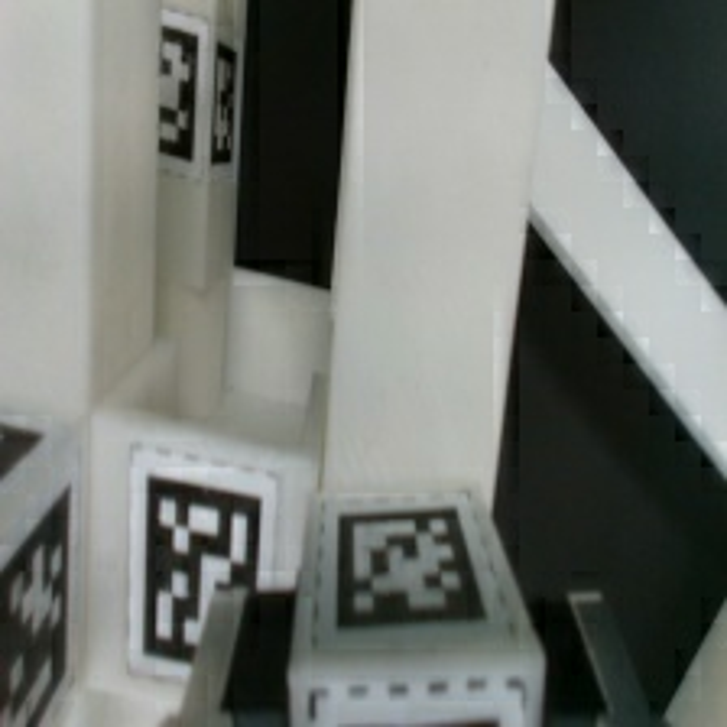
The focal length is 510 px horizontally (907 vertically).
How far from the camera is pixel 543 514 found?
197 millimetres

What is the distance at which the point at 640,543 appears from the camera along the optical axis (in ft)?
0.65

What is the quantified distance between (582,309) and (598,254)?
3.6cm

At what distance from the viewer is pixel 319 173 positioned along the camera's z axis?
18.2 cm

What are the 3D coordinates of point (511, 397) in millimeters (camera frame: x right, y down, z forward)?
(53, 8, 192)

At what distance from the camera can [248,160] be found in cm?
18.2

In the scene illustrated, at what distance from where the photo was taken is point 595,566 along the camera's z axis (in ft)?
0.66

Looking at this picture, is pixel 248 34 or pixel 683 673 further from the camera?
pixel 683 673

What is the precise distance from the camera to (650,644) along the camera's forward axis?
20.3 centimetres

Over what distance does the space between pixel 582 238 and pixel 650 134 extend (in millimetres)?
49

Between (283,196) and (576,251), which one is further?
(283,196)

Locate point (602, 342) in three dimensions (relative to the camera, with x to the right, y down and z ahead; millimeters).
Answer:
(86, -3, 189)

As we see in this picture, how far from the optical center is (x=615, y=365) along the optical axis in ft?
0.62

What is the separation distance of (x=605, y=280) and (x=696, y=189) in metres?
0.06

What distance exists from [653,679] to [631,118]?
4.88 inches

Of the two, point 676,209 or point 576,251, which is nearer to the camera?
point 576,251

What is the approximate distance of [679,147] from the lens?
0.586 feet

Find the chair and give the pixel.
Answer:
(407, 391)
